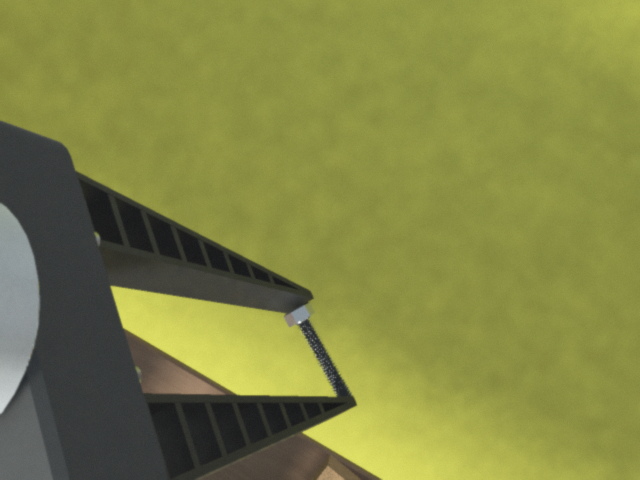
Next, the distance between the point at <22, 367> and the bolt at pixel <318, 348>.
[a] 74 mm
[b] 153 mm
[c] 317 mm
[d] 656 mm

b

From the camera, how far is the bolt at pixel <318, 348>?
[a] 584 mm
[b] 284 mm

b

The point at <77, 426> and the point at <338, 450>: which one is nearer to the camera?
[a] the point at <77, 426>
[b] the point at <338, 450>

a

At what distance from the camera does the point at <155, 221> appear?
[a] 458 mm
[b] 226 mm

b

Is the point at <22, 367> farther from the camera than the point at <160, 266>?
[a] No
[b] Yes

a

